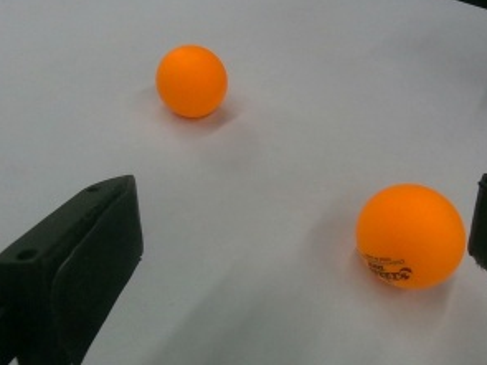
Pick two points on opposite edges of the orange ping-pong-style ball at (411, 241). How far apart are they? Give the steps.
Actual size ≈ 3.8 cm
Edges: (411, 184), (411, 288)
Size in the image = 288 - 184 = 104 px
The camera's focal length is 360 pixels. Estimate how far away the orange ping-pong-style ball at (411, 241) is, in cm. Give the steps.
Depth = focal length × actual size / size in the image = 360 × 3.8 / 104 = 13.2 cm
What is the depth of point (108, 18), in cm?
29.4
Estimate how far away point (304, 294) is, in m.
0.140
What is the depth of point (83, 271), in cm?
6.5
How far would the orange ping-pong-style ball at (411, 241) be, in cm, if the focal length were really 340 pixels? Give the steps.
Depth = focal length × actual size / size in the image = 340 × 3.8 / 104 = 12.4 cm
